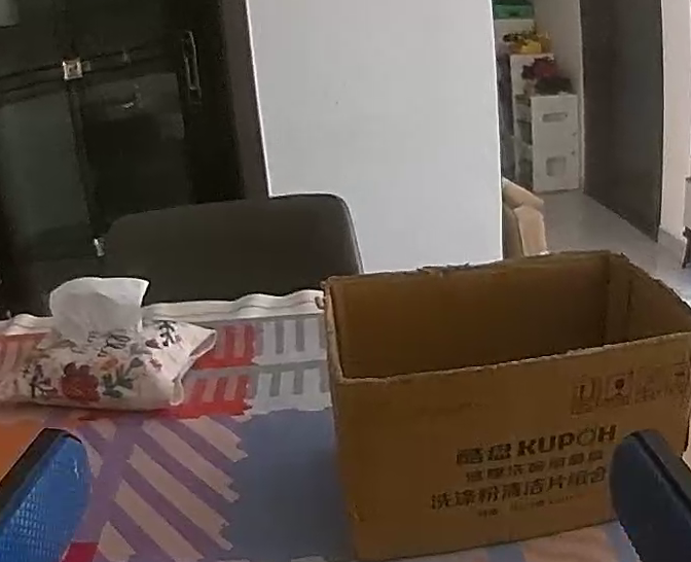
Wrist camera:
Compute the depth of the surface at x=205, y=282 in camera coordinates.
87.8 cm
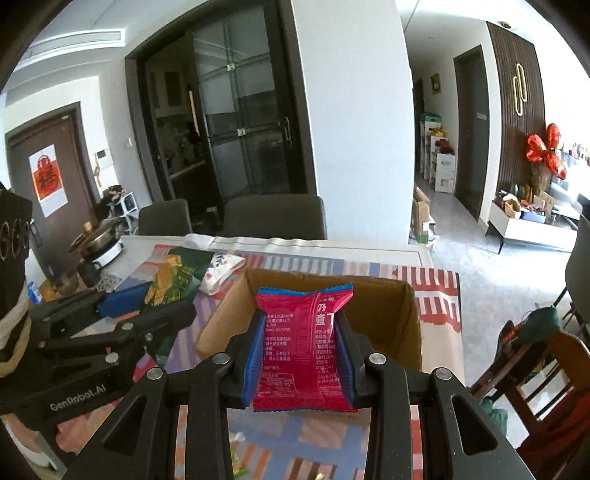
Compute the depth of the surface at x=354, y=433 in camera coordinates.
23.3 cm
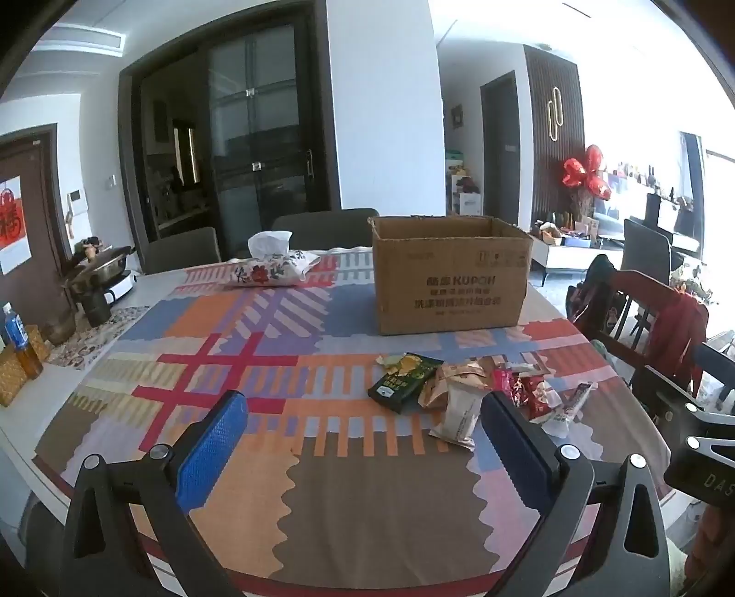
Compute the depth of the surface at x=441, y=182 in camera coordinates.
144.9 cm
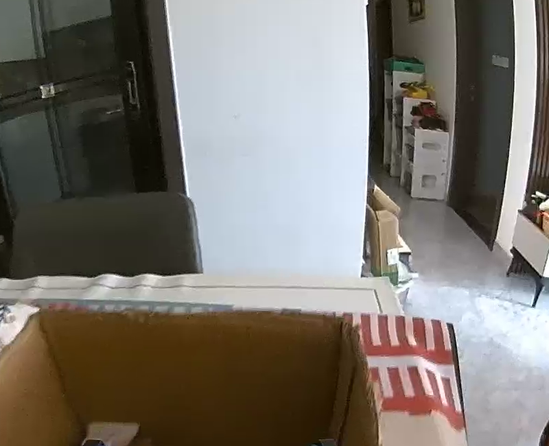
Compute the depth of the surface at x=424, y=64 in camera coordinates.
370.3 cm
